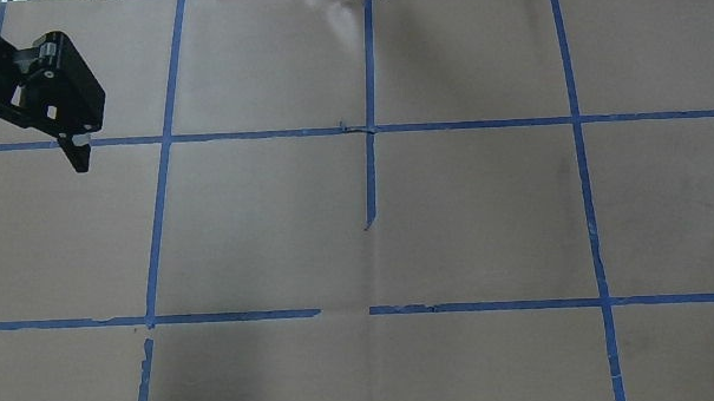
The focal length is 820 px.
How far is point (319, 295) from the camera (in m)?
0.896
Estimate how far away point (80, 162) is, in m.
0.540
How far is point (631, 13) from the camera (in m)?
1.035
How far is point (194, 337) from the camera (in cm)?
87.9
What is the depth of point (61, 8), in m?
1.093
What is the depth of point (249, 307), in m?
0.897
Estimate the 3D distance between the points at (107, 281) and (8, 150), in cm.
23.3
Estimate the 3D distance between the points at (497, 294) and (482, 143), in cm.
19.7
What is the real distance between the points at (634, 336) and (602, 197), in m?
0.171
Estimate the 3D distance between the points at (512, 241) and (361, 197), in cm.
17.8
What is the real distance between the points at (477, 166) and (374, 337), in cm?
24.4
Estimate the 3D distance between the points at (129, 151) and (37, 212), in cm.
12.9
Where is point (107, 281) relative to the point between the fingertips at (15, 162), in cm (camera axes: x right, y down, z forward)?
-4.6, 6.2, 36.0
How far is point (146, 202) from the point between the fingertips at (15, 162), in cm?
40.3
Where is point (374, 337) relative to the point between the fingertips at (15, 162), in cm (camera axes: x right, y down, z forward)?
24.9, 12.4, 31.6
